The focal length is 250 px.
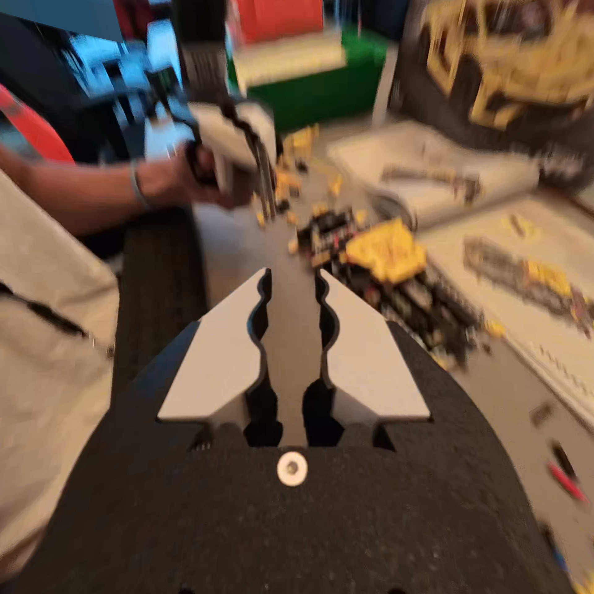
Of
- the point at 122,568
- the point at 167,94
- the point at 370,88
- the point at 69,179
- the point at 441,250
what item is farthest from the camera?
the point at 167,94

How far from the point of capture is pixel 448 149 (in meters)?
0.437

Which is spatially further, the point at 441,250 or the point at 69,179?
the point at 69,179

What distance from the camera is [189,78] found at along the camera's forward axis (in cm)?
24.7

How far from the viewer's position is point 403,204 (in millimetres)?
324

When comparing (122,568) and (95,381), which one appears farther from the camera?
(95,381)

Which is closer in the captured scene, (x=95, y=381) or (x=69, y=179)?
(x=95, y=381)

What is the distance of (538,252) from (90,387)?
1.726ft

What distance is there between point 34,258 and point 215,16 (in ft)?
0.940

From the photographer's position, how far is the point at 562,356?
0.231m

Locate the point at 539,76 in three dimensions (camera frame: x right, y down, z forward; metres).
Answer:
(0.319, -0.290, 0.328)

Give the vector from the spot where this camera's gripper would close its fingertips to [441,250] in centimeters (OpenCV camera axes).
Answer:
(18.2, -4.3, 15.9)

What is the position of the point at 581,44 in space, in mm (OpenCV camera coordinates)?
(329, -292, 288)

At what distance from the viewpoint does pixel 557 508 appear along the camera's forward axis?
0.177m

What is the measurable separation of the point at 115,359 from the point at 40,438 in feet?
0.253

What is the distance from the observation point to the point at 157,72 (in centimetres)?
69.2

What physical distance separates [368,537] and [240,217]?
0.395m

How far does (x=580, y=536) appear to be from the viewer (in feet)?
0.553

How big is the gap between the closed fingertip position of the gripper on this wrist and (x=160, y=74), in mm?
900

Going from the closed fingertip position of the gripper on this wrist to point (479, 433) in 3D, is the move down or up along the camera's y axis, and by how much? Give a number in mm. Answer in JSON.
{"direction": "down", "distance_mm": 48}

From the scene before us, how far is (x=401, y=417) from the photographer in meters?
0.063

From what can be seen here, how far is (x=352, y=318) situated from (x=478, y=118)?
1.682 feet

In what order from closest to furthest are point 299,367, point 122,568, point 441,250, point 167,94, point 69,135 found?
point 122,568 → point 299,367 → point 441,250 → point 167,94 → point 69,135

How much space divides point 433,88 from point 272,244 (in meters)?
0.422

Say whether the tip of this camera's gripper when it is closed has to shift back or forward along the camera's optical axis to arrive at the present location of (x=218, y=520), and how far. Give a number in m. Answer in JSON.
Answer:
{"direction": "back", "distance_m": 0.109}

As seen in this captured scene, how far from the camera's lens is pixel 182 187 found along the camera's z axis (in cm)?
29.7

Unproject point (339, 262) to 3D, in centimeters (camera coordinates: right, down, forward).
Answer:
(4.8, -3.9, 27.8)
